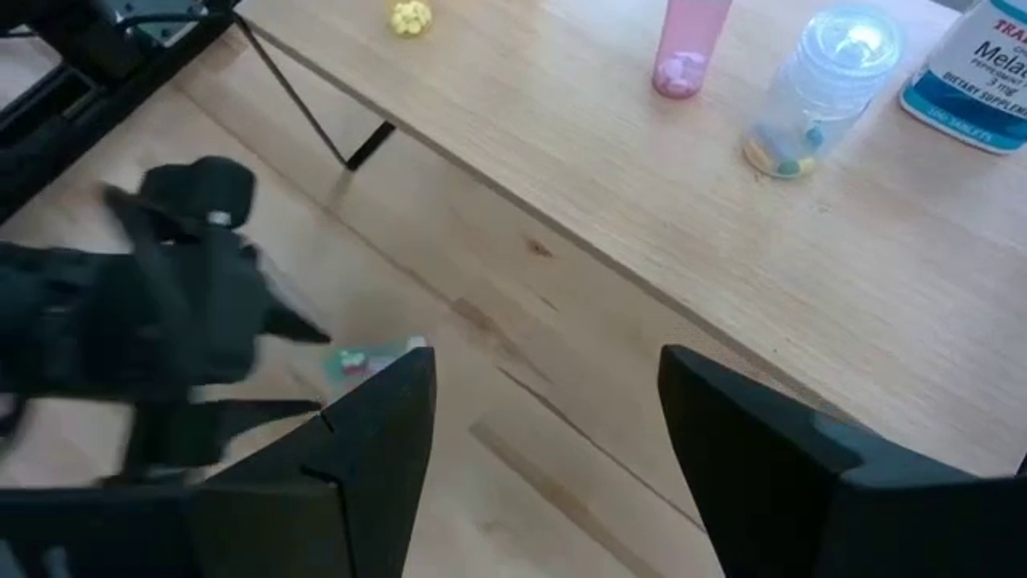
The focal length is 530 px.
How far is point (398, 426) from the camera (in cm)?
7.7
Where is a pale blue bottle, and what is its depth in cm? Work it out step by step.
Pixel: (817, 84)
Endpoints: (780, 67), (861, 115)
Size in pixels = √((861 − 780)² + (115 − 67)²) = 94 px
Physical size ≈ 3.2 cm
Distance = focal length × physical size ÷ size in pixels = 530 × 3.2 ÷ 94 = 18.0 cm
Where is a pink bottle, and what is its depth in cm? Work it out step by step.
Pixel: (690, 39)
Endpoints: (660, 40), (711, 51)
Size in pixels = √((711 − 660)² + (51 − 40)²) = 52 px
Physical size ≈ 2.1 cm
Distance = focal length × physical size ÷ size in pixels = 530 × 2.1 ÷ 52 = 21.4 cm
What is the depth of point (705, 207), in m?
0.217
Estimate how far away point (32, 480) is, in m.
0.355
